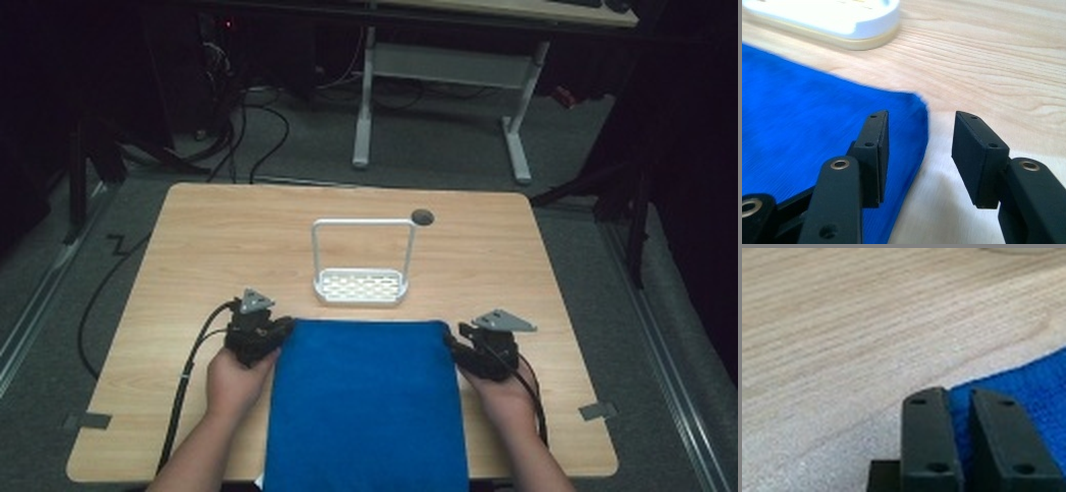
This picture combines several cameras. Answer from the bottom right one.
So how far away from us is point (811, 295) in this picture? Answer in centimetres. 13.3 centimetres
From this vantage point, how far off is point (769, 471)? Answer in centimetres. 10.5 centimetres
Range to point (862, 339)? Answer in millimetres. 128 millimetres
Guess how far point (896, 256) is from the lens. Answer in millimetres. 146 millimetres
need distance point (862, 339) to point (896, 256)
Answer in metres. 0.031 metres
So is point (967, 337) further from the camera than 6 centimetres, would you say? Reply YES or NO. YES
